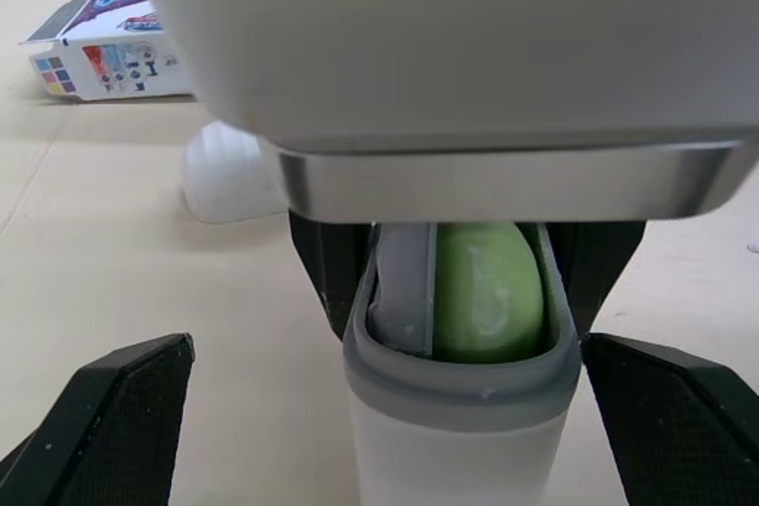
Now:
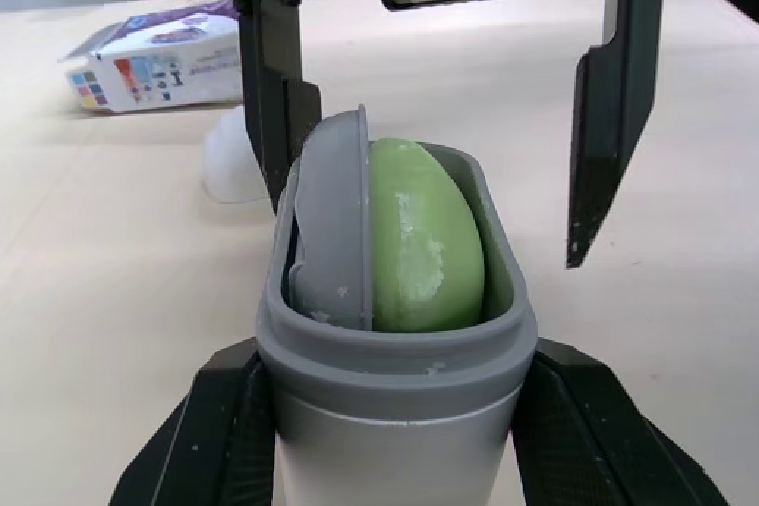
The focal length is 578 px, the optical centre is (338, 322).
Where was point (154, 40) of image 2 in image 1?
[126, 25]
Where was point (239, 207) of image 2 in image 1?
[221, 227]
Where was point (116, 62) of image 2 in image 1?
[85, 49]
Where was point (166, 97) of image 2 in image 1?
[139, 87]
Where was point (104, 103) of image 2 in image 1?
[72, 90]
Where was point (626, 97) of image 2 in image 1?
moved
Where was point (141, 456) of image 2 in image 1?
on the gripper
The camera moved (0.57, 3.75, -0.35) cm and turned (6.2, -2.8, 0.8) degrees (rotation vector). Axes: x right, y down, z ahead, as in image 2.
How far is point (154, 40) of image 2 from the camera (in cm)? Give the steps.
Match in image 1: (126, 25)
Lens distortion: small
With the camera's turn undone = (126, 25) rotated by (-6.2, 2.8, -0.8) degrees = (163, 107)
Shift in y = 107 - 40 = 67 px
Pixels from centre = 107 - 322 = -215 px
Depth = (focal length * move down - pixels from centre * move ahead) / shift = (578 * 3.75 - (-215) * (-0.35)) / 67 = (2167.5 - 75.25) / 67 = 2092.25 / 67 = 31.2 cm
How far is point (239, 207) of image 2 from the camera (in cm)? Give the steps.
Match in image 1: (221, 227)
Lens distortion: small
With the camera's turn undone = (221, 227) rotated by (-6.2, 2.8, -0.8) degrees = (250, 292)
Shift in y = 292 - 207 = 85 px
Pixels from centre = 292 - 322 = -30 px
Depth = (focal length * move down - pixels from centre * move ahead) / shift = (578 * 3.75 - (-30) * (-0.35)) / 85 = (2167.5 - 10.5) / 85 = 2157 / 85 = 25.4 cm
